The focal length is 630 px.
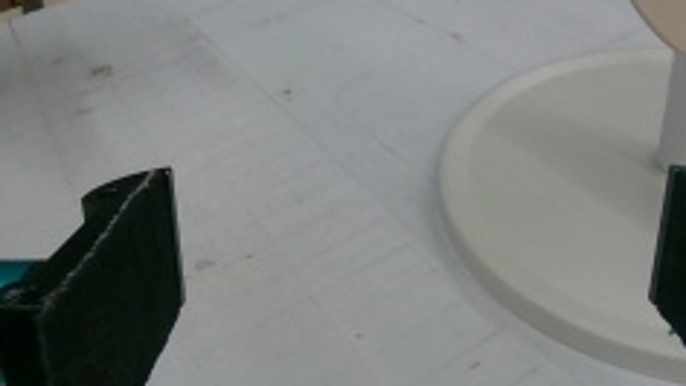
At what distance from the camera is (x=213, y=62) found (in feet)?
1.444

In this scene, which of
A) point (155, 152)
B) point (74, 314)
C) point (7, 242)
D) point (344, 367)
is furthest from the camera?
point (155, 152)

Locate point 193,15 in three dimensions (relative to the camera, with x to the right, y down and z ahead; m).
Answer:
(-0.121, -0.144, 0.511)

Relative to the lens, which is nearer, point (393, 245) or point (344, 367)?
point (344, 367)

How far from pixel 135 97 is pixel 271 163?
0.140 metres

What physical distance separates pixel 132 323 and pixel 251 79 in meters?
0.341

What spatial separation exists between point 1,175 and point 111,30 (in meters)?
0.192

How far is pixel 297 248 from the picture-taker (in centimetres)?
28.3

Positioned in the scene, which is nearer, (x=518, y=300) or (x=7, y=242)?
(x=518, y=300)

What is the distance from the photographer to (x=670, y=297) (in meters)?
0.102

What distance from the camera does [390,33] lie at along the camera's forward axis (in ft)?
1.419

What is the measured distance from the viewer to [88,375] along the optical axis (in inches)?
2.87

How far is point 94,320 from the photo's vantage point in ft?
0.244

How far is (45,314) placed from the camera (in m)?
0.065

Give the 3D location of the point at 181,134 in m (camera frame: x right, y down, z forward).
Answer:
(-0.095, -0.034, 0.373)

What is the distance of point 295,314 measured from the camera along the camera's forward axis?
0.254 m

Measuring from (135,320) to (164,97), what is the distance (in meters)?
0.350

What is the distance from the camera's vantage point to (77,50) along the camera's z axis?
1.626 ft

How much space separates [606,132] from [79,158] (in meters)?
0.288

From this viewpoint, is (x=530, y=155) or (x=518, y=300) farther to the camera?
(x=530, y=155)

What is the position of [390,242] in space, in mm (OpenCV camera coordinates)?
(21, 21, 277)

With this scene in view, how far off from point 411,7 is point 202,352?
0.310 metres

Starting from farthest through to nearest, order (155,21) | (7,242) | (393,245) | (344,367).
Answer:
(155,21) → (7,242) → (393,245) → (344,367)
